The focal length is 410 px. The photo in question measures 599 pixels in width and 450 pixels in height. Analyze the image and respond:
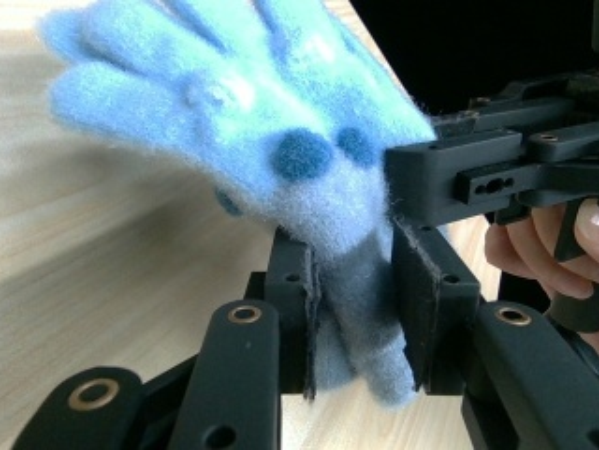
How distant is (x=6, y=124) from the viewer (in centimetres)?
13.2

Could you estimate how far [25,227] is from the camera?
123mm

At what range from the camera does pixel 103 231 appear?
13.9 cm

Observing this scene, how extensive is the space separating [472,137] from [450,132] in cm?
3.5

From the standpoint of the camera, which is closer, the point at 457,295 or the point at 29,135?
the point at 457,295

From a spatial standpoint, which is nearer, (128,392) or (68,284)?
(128,392)

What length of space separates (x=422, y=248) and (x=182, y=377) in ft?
0.166

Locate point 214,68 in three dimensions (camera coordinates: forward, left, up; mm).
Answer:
(89, 18, 34)

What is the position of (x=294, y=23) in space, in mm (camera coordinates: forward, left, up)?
(96, 1, 48)

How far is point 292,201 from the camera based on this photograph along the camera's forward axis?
88 mm

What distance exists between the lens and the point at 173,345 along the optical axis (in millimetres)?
139

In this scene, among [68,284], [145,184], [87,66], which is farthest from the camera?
[145,184]

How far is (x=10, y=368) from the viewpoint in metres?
0.108

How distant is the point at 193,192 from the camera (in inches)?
6.78

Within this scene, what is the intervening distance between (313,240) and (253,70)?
0.133 feet

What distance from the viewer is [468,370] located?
71 mm

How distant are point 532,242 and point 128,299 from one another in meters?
0.176

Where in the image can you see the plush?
[240, 113]
